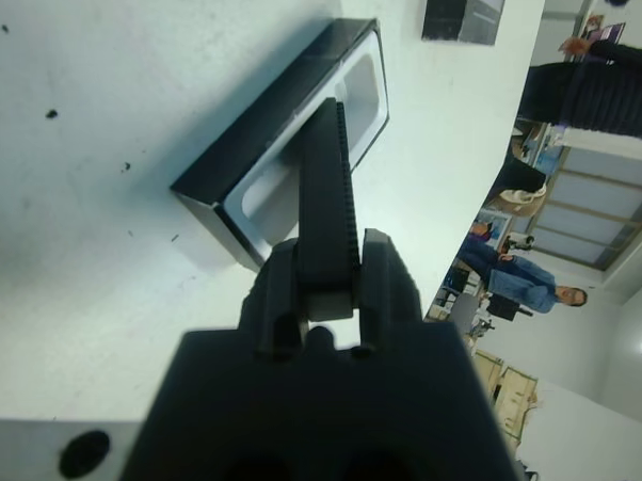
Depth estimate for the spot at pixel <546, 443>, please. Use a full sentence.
The spot at pixel <546, 443> sits 266.1 cm from the camera.

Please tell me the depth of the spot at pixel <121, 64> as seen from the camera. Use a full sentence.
Seen from the camera, the spot at pixel <121, 64> lies at a depth of 8.5 cm.

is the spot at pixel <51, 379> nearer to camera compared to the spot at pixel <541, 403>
yes

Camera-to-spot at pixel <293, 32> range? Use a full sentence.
In this image, the depth of the spot at pixel <293, 32> is roughly 12.8 cm.

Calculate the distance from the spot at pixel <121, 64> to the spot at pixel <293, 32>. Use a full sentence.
As the crow flies, the spot at pixel <121, 64> to the spot at pixel <293, 32> is 7.0 cm.

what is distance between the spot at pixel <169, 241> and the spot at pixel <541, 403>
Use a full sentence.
The distance of the spot at pixel <169, 241> from the spot at pixel <541, 403> is about 385.0 cm.

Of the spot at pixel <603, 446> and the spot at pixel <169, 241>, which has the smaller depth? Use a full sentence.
Between the spot at pixel <603, 446> and the spot at pixel <169, 241>, the one closer to the camera is the spot at pixel <169, 241>.

